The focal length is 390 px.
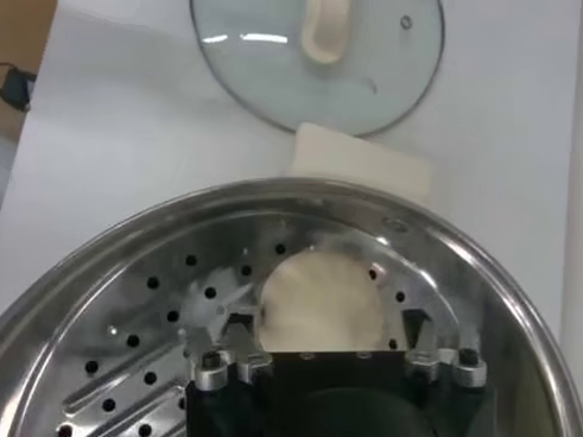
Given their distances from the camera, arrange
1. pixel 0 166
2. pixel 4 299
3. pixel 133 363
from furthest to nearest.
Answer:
pixel 0 166
pixel 4 299
pixel 133 363

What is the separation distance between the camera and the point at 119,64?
395 mm

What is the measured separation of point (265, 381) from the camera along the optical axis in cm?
14.6

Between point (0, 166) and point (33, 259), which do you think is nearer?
point (33, 259)

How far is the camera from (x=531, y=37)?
0.461 meters

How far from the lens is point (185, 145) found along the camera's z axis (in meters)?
0.390

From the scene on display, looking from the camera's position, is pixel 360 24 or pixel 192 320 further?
pixel 360 24

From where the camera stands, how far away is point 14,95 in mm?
1055

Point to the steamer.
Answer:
[323,299]

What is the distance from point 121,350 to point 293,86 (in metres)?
0.304

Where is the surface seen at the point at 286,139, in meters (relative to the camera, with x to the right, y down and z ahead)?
(-0.004, -0.080, 0.404)

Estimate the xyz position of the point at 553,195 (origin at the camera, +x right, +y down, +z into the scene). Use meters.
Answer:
(0.300, -0.027, 0.434)

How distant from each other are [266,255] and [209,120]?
201mm

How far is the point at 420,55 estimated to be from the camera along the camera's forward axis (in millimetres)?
440

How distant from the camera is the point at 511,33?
1.506 ft

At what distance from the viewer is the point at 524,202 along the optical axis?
0.429 metres

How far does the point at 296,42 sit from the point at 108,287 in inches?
12.76

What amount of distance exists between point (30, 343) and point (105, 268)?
1.84 inches
